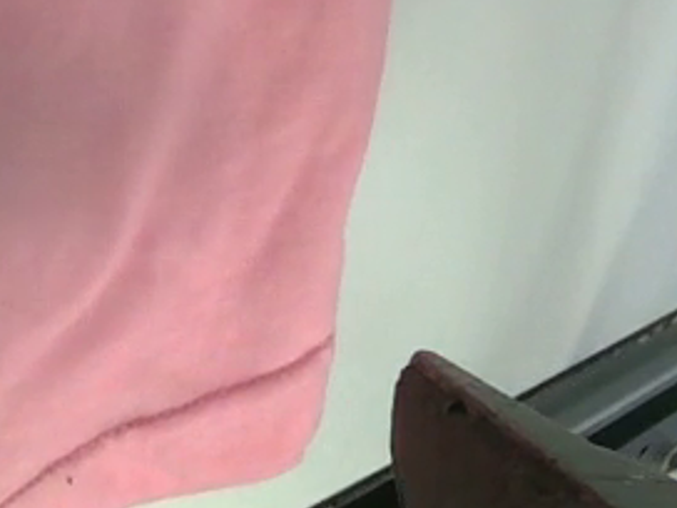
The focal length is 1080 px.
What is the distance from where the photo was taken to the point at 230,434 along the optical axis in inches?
8.55

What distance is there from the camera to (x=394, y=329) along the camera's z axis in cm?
27.3

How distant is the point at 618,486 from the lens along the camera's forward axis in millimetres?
103

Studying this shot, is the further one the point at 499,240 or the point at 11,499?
the point at 499,240

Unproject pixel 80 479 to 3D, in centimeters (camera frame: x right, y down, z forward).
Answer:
(-4.8, 4.3, 19.8)

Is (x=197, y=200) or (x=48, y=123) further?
(x=197, y=200)

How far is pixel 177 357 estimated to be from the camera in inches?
7.91

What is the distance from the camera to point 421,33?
0.697 feet

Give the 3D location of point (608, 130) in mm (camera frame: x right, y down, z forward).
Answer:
(66, -32, 297)

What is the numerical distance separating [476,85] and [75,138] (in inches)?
4.20

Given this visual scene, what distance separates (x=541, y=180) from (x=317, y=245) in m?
0.092

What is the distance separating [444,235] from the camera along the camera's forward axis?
0.869 ft

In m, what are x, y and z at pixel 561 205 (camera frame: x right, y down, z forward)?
(0.056, -0.013, 0.304)

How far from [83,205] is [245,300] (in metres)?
0.051

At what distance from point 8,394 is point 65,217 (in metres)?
0.033

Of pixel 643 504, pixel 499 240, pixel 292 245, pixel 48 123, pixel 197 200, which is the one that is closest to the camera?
pixel 643 504

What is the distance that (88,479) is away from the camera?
0.200 meters

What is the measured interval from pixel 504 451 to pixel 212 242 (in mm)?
90

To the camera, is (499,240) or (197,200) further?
(499,240)

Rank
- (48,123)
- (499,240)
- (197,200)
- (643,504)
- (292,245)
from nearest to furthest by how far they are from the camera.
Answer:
(643,504) < (48,123) < (197,200) < (292,245) < (499,240)

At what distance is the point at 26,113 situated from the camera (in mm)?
147

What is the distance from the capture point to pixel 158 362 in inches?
7.78

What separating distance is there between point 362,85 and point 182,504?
0.106 meters
